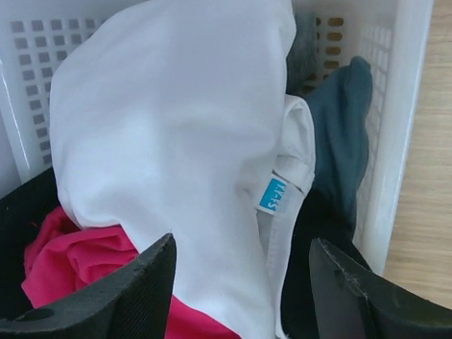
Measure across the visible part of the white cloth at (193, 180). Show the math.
Physical size ≈ 14.7 cm
Edge pixels: (59, 197), (313, 165)
Apparent size = √((313 − 59)² + (197 − 165)²) = 256 px
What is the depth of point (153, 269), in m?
0.109
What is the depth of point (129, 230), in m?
0.189
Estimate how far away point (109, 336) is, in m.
0.076
